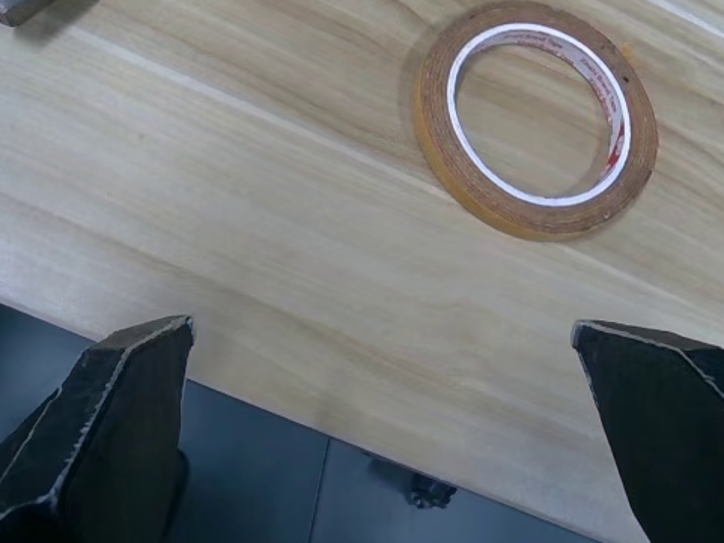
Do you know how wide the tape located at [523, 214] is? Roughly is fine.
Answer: 4 in.
